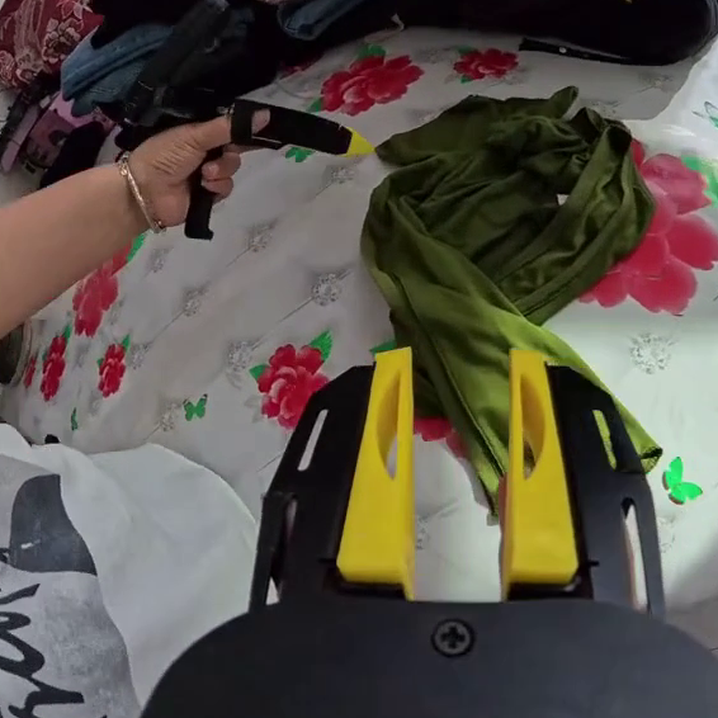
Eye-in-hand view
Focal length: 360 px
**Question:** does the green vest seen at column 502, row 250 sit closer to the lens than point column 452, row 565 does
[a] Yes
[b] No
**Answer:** [b] No

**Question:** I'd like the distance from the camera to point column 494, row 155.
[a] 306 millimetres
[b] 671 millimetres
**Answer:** [a] 306 millimetres

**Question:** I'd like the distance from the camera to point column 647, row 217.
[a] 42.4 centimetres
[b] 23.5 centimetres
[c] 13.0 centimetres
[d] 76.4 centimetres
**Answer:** [b] 23.5 centimetres

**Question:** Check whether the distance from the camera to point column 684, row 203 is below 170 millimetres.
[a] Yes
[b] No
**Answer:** [b] No

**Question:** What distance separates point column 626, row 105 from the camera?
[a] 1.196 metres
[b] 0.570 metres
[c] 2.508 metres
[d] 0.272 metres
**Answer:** [d] 0.272 metres

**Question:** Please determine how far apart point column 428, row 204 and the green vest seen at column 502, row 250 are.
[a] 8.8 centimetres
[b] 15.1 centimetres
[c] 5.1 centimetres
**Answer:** [a] 8.8 centimetres

